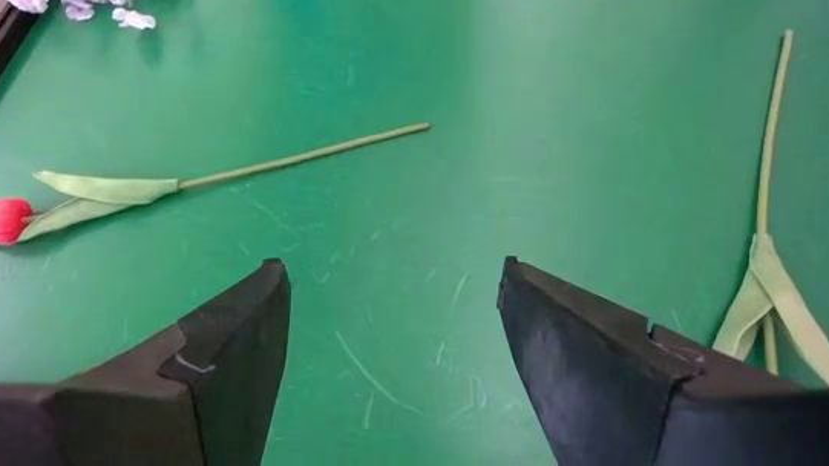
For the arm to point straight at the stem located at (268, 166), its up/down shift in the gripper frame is 5 cm down.
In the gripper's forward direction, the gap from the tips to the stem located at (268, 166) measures 24 cm.
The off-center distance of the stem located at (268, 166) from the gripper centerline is 7 cm left.
